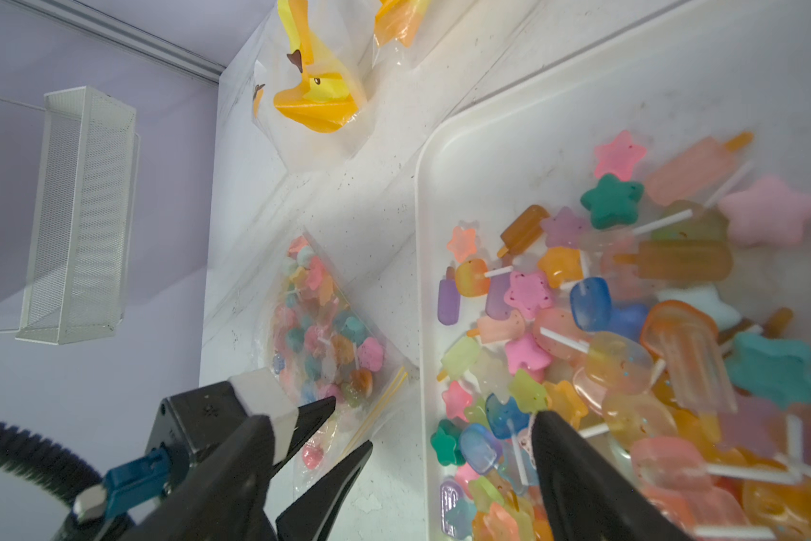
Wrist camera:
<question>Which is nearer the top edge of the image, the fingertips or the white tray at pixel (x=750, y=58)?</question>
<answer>The white tray at pixel (x=750, y=58).</answer>
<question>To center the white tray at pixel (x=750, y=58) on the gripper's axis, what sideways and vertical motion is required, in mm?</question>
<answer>134 mm right; 93 mm up.</answer>
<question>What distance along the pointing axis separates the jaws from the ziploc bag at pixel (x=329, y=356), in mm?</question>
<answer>150 mm.</answer>
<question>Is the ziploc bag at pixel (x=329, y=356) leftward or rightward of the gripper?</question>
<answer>Left.</answer>
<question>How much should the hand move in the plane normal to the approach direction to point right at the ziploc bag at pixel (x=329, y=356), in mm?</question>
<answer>62 mm left; 119 mm down.</answer>
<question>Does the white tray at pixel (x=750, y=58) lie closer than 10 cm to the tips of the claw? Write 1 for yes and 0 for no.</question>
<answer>0</answer>
